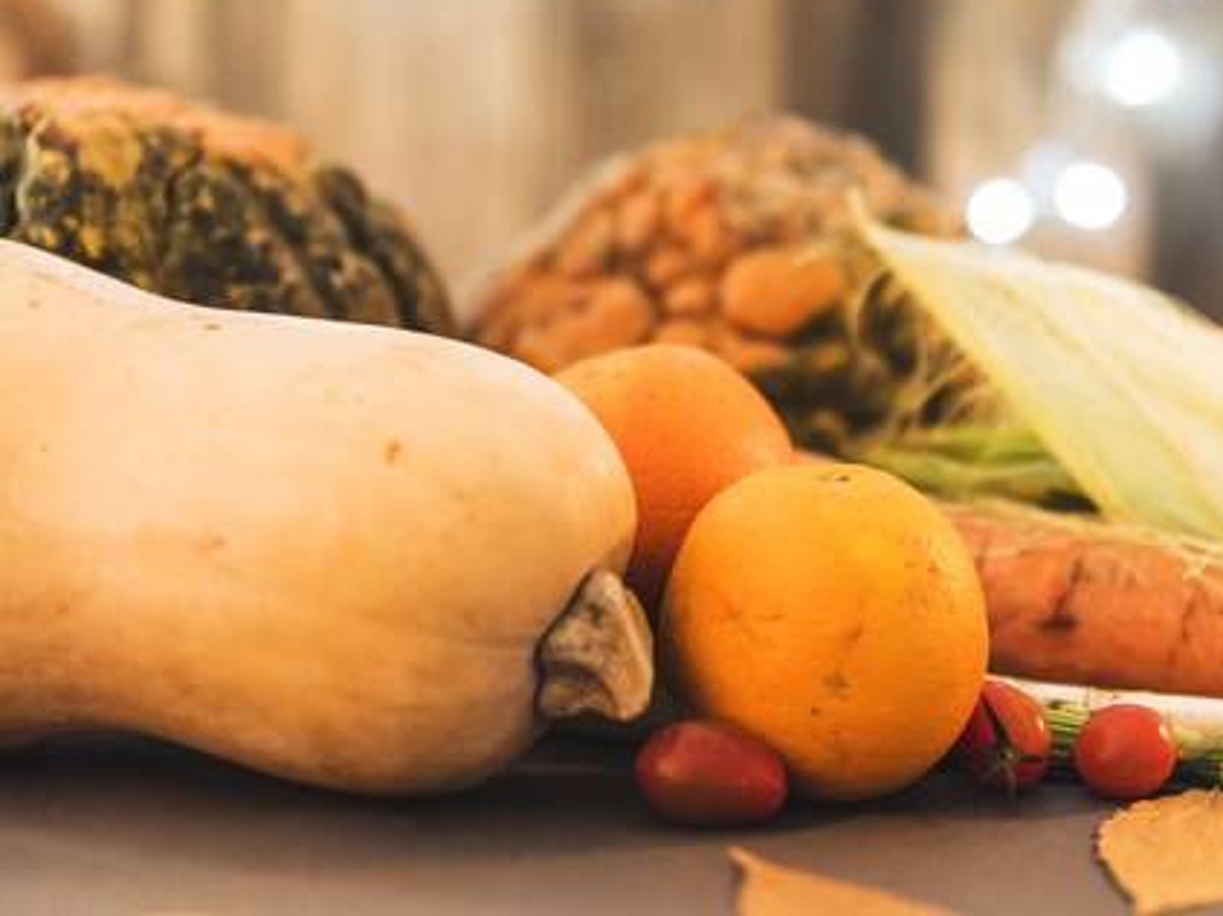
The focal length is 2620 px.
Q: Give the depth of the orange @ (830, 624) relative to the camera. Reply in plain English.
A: The orange @ (830, 624) has a depth from the camera of 0.552 metres.
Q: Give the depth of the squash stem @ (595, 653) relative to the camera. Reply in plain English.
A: The squash stem @ (595, 653) has a depth from the camera of 0.547 metres.
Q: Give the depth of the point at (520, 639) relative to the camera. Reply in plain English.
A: The point at (520, 639) has a depth from the camera of 0.546 metres.
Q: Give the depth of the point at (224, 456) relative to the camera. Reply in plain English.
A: The point at (224, 456) has a depth from the camera of 0.551 metres.
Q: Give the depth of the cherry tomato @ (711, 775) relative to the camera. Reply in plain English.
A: The cherry tomato @ (711, 775) has a depth from the camera of 0.546 metres.
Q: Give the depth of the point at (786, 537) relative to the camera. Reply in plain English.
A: The point at (786, 537) has a depth from the camera of 0.562 metres.
